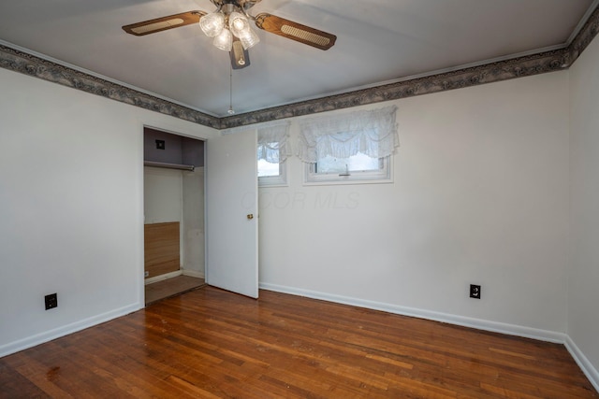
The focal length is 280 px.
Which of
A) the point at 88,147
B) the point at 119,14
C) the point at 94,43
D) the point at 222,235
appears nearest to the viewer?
the point at 119,14

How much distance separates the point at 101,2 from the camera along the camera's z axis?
1.58 m

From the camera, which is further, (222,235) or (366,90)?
(222,235)

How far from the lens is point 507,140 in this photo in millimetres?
2244

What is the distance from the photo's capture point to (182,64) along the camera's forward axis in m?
2.30

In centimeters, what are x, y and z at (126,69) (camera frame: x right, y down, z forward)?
(-148, -112, 240)

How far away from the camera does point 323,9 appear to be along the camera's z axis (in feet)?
5.45

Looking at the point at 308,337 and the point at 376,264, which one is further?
the point at 376,264

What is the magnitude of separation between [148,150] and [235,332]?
8.58ft

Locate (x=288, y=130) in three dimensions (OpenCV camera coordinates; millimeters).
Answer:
(-125, -805, 3246)

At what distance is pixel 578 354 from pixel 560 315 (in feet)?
1.06

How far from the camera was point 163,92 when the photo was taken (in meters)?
2.93

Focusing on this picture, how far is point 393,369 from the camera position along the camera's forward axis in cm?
182

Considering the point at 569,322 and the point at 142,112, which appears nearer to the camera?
the point at 569,322

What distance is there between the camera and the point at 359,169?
113 inches

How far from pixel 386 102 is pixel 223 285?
2.76 metres

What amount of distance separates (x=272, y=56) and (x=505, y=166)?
2.06 meters

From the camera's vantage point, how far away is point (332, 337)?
87.9 inches

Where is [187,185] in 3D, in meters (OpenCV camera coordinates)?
(-1.64, -0.21, 4.09)

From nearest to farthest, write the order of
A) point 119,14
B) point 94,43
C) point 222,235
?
point 119,14 → point 94,43 → point 222,235

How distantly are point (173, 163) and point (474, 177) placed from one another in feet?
12.0

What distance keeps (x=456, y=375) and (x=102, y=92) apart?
357 cm

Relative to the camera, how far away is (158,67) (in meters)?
2.36
